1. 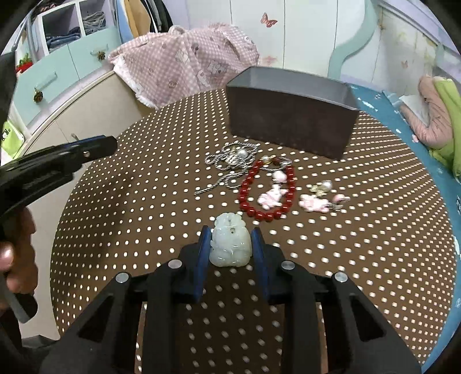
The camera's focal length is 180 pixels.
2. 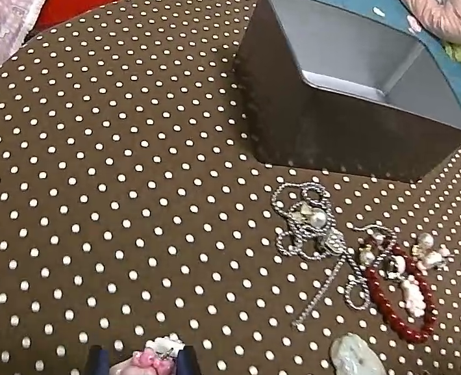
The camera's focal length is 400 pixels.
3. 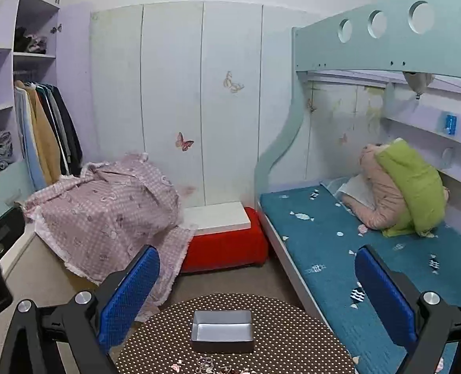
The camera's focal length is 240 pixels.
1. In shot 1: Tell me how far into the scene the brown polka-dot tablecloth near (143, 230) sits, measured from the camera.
I'd estimate 15 cm.
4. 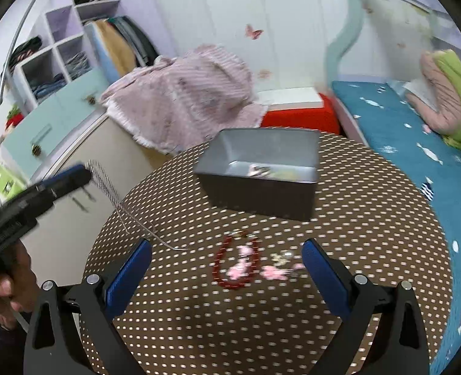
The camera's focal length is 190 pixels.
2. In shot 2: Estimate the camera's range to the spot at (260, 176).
Maybe 24 cm.
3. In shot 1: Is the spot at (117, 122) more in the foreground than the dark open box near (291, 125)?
No
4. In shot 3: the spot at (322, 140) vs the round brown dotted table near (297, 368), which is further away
Probably the spot at (322, 140).
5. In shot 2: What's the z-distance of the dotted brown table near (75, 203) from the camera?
It's roughly 19 cm from the lens.
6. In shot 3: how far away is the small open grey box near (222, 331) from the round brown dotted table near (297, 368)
Roughly 21 cm.
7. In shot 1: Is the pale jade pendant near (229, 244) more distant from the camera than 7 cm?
Yes
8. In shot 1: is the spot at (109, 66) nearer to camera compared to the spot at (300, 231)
No
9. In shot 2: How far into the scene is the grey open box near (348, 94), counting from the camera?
20 cm or so.
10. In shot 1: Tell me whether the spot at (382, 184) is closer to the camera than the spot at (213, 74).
Yes
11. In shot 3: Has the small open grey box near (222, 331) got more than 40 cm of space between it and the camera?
Yes
